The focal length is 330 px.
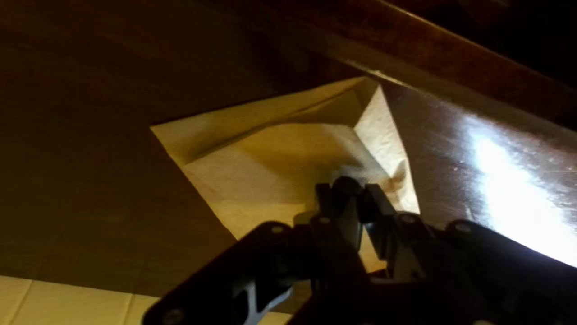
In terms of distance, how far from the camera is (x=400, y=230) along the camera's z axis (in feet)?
0.389

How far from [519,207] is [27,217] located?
0.301 meters

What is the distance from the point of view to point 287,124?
14.2cm

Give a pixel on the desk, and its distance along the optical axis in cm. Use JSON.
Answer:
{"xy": [514, 185], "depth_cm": 18.2}

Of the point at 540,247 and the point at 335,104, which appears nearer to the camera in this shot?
the point at 335,104

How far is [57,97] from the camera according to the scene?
13.8cm

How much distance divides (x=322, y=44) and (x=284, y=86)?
0.022 m

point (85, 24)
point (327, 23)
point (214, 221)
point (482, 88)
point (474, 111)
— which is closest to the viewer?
point (85, 24)

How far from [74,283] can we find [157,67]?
0.783ft

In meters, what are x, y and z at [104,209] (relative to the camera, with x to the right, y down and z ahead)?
(-0.111, 0.027, 0.198)

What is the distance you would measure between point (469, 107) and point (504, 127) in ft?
0.077

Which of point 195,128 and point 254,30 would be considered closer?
point 254,30

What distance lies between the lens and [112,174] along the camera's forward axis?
0.174 metres

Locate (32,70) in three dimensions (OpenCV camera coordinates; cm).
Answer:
(-10.0, -3.6, 12.8)

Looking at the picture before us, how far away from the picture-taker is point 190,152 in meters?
0.159

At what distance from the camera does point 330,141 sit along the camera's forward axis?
14.8cm

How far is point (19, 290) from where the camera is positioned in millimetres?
274

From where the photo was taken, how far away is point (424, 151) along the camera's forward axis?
0.527 feet
